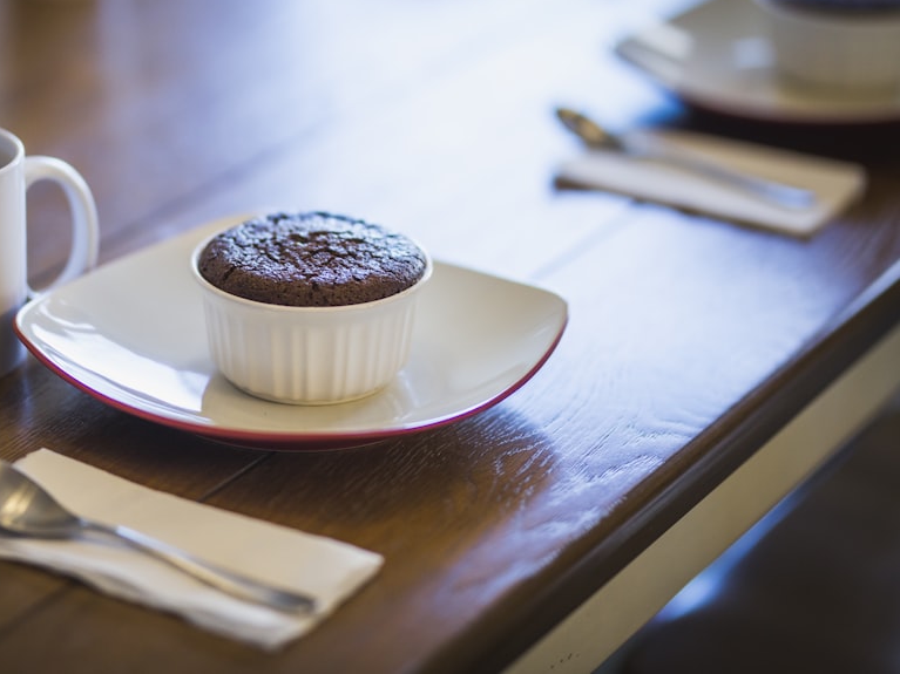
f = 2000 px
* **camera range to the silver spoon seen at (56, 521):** 70.7 centimeters
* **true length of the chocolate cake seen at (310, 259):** 8.8 centimeters
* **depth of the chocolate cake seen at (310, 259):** 77.2 centimeters
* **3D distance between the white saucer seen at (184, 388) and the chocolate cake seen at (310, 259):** 7.1 centimeters
